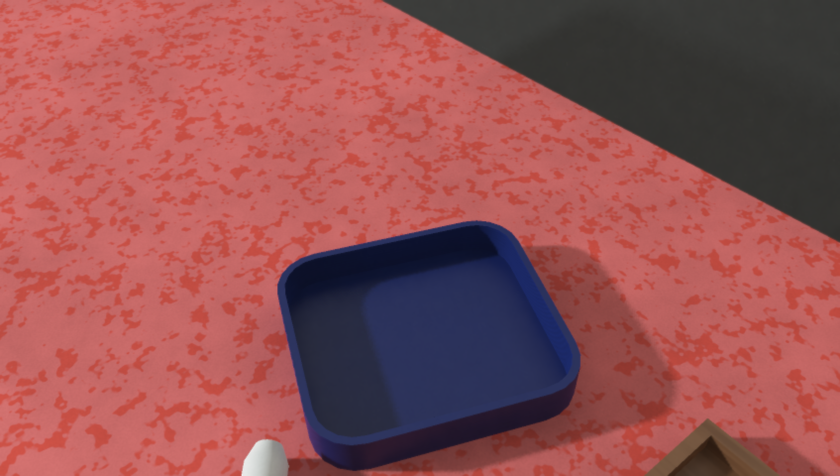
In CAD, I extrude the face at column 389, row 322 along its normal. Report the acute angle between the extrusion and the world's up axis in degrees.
0 degrees
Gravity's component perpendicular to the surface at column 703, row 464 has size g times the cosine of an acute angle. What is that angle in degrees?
0 degrees
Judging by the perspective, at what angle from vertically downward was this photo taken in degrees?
46 degrees
